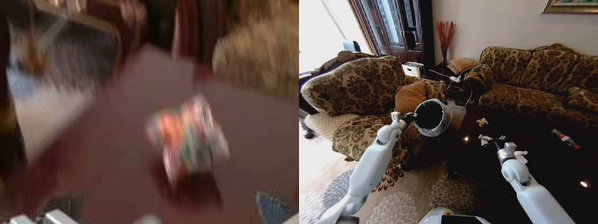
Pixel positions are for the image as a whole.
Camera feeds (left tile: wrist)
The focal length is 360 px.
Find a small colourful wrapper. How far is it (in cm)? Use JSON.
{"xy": [186, 136], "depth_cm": 48.5}
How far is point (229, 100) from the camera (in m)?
0.674
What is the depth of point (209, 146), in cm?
48.7
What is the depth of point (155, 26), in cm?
132.9
